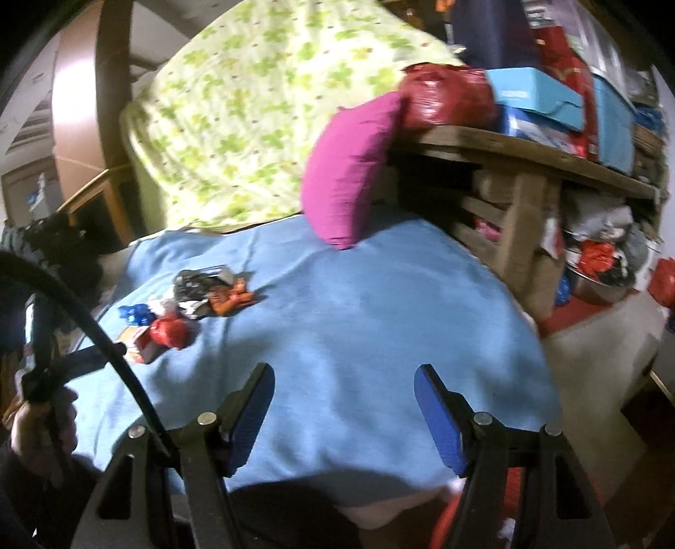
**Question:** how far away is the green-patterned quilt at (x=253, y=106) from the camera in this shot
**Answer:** 83.9 cm

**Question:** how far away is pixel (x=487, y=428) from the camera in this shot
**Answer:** 6.4 cm

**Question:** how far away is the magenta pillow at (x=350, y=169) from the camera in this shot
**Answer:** 48.5 cm

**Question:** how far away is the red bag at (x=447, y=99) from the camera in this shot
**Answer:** 34.4 cm

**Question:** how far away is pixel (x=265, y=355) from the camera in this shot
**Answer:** 32.6 cm

